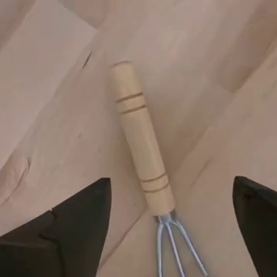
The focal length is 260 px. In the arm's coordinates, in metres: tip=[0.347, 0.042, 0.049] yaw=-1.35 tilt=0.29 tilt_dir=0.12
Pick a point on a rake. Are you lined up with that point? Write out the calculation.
Rake: pixel (145, 167)
Spot straight below the gripper: (165, 169)
Offset right in the picture ~ -0.012 m
Offset up in the picture ~ 0.002 m
Picture right, in the arm's axes = (cos(yaw), sin(yaw)) = (cos(-1.35), sin(-1.35)) = (0.219, -0.976)
Picture up, in the arm's axes = (-sin(yaw), cos(yaw)) = (0.976, 0.219)
Move = offset right * picture right + offset up * picture up = -0.012 * (0.219, -0.976) + 0.002 * (0.976, 0.219) = (-0.001, 0.012) m
Goal = tip + move = (0.347, 0.042) + (-0.001, 0.012) = (0.346, 0.054) m
Distance to move = sqrt((-0.001)**2 + 0.012**2) = 0.012 m
Lined up (within 0.02 m)? 0.012 < 0.02, so yes
